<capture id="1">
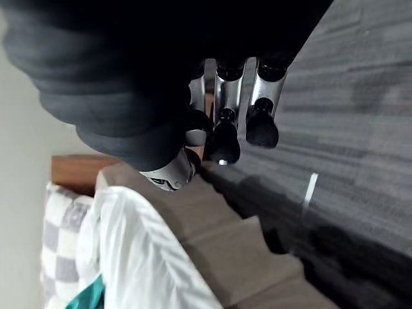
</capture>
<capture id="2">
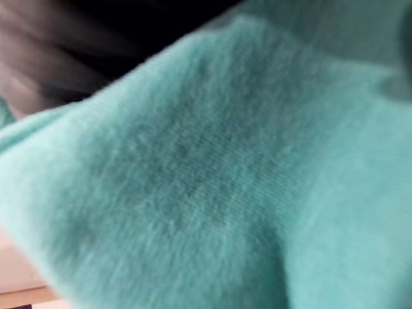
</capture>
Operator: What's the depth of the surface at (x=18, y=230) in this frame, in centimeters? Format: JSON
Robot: {"answer_cm": 3.6}
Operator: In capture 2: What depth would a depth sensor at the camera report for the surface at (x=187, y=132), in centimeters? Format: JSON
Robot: {"answer_cm": 4.2}
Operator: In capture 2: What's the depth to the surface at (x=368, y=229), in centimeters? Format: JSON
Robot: {"answer_cm": 4.2}
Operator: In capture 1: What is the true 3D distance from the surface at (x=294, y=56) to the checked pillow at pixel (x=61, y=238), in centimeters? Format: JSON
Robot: {"answer_cm": 120.4}
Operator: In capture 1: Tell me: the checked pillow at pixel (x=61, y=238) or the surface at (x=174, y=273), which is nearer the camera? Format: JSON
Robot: {"answer": "surface at (x=174, y=273)"}
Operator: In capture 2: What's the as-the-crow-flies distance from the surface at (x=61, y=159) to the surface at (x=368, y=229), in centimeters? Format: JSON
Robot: {"answer_cm": 6.6}
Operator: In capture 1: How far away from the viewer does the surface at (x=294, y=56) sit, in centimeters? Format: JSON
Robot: {"answer_cm": 10.3}
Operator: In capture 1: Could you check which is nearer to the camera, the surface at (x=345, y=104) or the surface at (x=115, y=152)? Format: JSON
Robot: {"answer": "surface at (x=115, y=152)"}
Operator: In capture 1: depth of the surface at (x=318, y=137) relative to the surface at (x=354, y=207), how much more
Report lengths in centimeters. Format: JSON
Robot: {"answer_cm": 9.1}
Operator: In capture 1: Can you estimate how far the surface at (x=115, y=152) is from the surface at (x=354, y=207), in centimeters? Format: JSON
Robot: {"answer_cm": 71.5}
